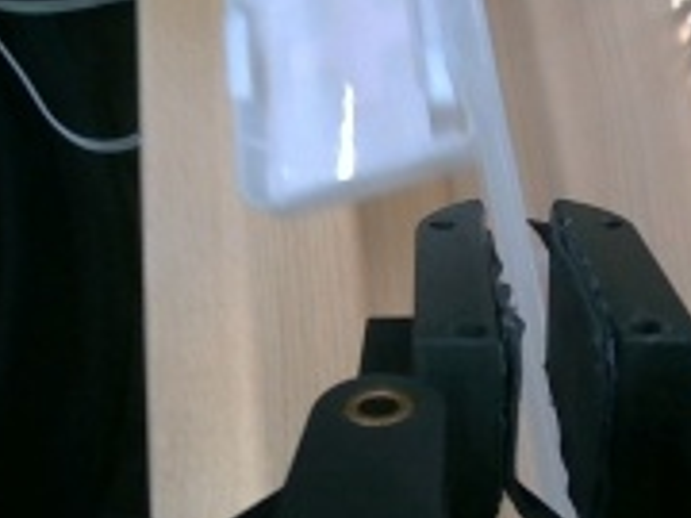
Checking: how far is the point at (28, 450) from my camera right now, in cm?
Looks like 25.5 cm.

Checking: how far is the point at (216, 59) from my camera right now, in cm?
Looks like 25.2 cm.

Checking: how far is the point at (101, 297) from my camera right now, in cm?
Looks like 28.8 cm.

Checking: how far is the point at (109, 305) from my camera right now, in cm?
Looks like 28.8 cm.

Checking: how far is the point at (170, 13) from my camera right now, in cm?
Looks like 25.8 cm.

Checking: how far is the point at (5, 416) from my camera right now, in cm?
Looks like 24.8 cm.

